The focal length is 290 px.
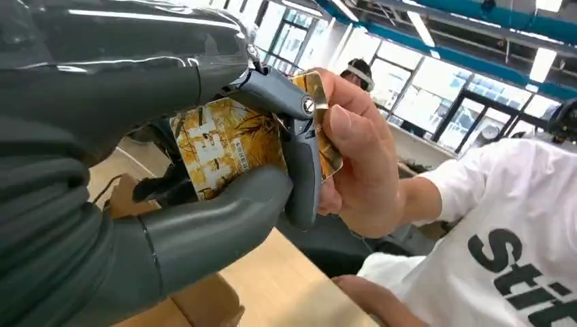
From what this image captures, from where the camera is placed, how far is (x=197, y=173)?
0.391 feet

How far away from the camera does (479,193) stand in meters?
0.445

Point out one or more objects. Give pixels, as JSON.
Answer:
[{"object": "yellow card", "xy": [228, 147]}]
